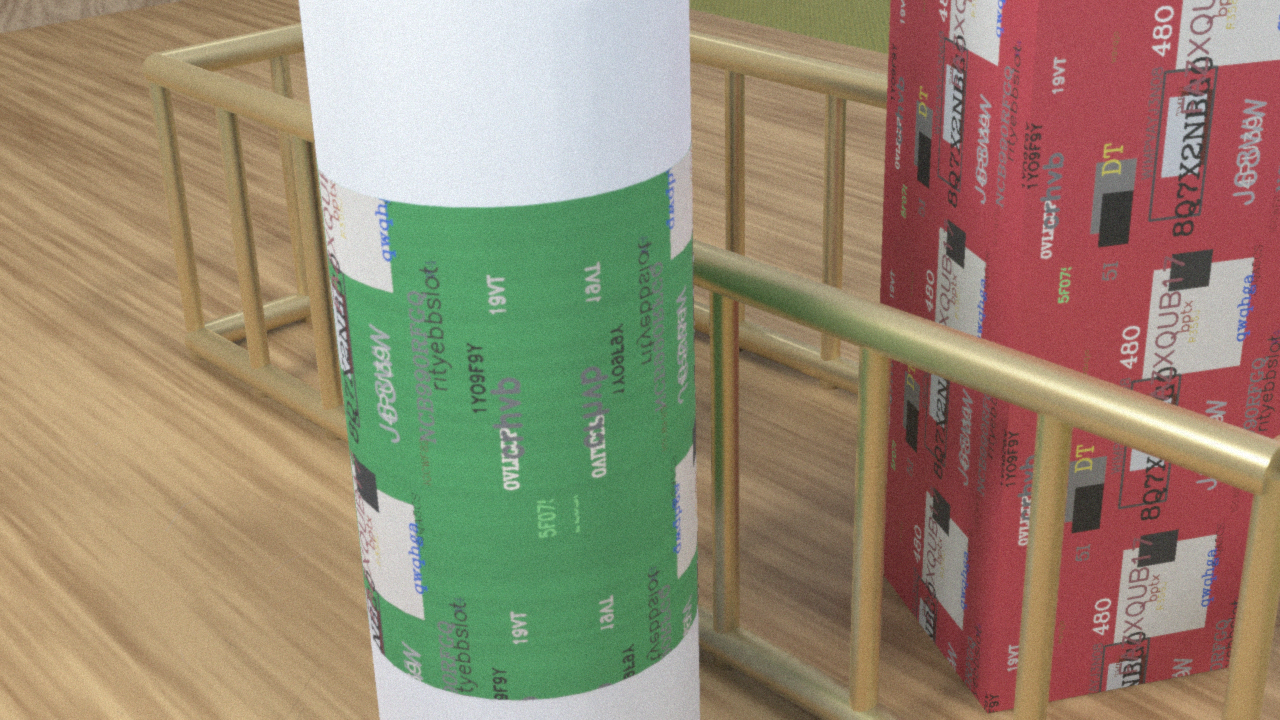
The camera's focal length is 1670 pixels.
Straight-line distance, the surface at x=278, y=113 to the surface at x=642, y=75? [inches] 9.0
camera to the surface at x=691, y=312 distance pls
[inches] 13.7
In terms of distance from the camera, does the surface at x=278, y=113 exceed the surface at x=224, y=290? no
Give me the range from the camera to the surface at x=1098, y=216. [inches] 14.2
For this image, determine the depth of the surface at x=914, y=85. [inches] 15.8
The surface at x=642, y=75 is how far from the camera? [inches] 12.2
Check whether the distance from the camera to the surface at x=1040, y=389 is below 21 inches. yes
